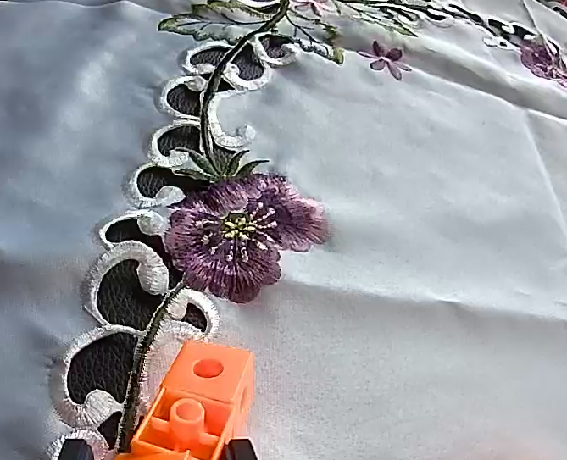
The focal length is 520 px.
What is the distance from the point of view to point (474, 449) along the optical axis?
155 mm

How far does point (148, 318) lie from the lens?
0.504 ft

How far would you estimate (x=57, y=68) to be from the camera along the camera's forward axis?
21.3cm

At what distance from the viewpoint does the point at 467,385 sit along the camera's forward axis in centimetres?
16.9

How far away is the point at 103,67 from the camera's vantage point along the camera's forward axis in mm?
219

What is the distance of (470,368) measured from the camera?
0.568ft

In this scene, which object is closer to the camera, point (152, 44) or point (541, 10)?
point (152, 44)

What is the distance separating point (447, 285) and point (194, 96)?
129 mm

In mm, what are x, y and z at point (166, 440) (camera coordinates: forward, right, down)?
(109, -26, 48)

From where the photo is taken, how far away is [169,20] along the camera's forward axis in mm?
250

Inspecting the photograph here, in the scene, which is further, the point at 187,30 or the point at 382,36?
the point at 382,36

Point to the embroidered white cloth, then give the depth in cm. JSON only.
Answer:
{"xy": [422, 248], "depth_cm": 19.9}

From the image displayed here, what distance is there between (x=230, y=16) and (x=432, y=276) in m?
0.169

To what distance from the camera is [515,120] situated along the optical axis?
0.896 feet

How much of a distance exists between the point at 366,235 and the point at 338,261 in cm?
1.8

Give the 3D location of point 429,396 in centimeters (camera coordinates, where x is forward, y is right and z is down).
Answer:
(16.3, 5.0, 5.2)

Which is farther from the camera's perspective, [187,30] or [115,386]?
[187,30]

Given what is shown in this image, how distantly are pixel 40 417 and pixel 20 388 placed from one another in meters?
0.011
